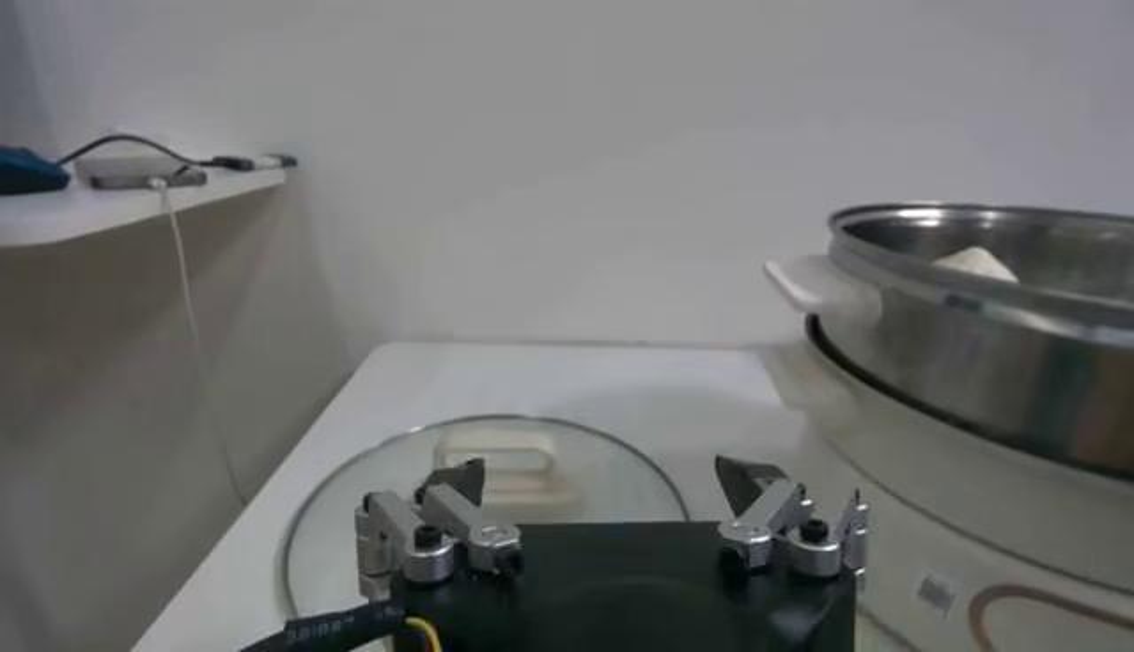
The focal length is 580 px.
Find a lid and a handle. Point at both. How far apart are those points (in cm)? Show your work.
Lid: at (621, 491), depth ~ 46.1 cm
Handle: at (812, 284), depth ~ 33.0 cm
Difference in the image plane ~ 18.2 cm
Depth difference = 46.1 - 33.0 = 13.1 cm
Distance = sqrt(difference in the image plane**2 + depth difference**2) = sqrt(18.2**2 + 13.1**2) = 22.4 cm
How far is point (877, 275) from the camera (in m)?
0.306
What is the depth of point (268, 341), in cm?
74.9
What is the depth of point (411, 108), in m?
0.652
